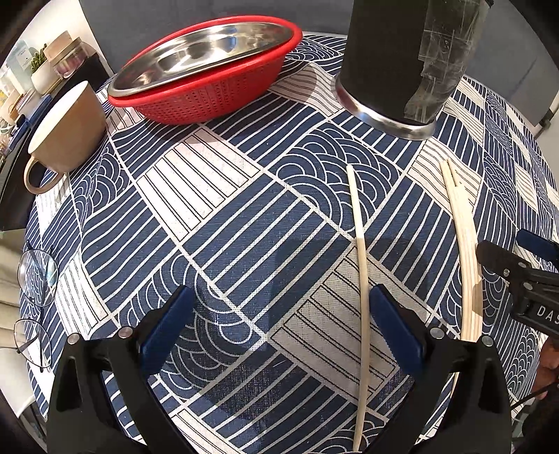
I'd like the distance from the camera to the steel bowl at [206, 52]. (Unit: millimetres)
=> 168 mm
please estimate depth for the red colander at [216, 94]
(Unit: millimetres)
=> 121 mm
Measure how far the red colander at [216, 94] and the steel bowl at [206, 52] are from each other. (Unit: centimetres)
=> 12.0 cm
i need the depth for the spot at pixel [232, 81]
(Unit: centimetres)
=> 11.4 cm
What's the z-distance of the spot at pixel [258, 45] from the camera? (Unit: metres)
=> 0.156 m
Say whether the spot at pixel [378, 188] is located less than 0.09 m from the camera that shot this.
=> nope
